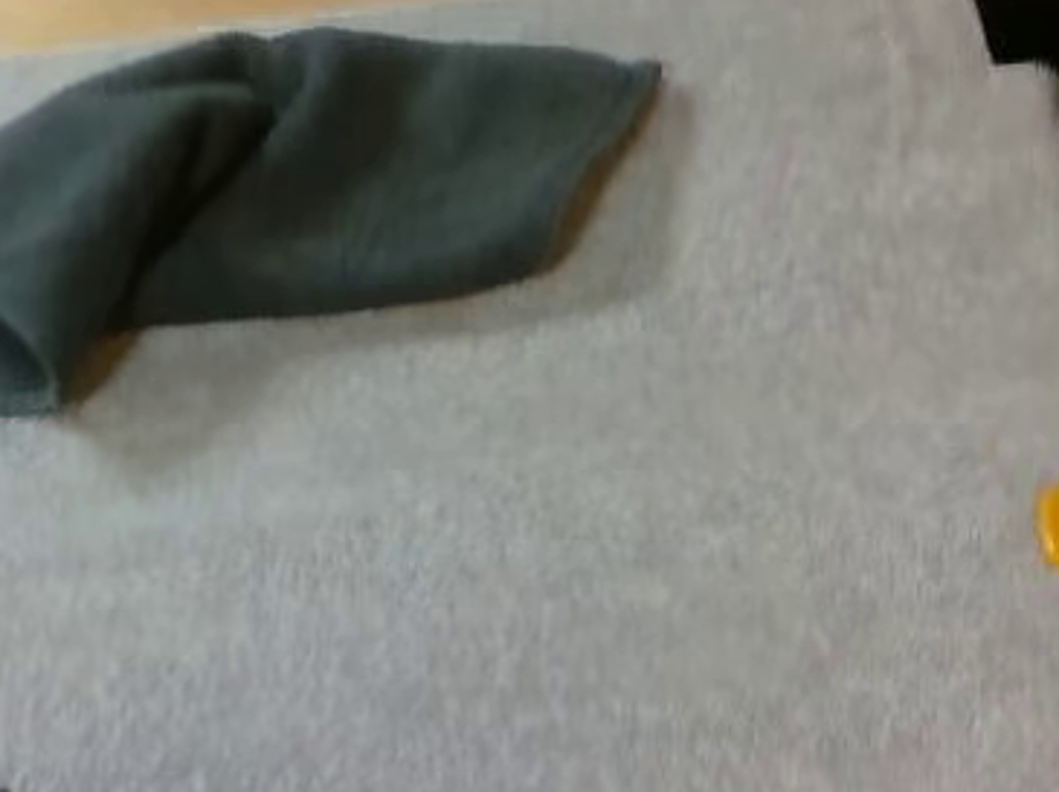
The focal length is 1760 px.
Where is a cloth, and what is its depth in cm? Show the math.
Position in the image: (308, 172)
Endpoints: (146, 62), (217, 317)
Apparent span = √((217 - 146)² + (317 - 62)²) = 265 px
Real span ≈ 9.6 cm
Depth = focal length · real span / apparent span = 1760 · 9.6 / 265 = 63.8 cm
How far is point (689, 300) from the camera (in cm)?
57.8
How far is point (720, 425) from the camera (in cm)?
54.5
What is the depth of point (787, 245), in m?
0.587
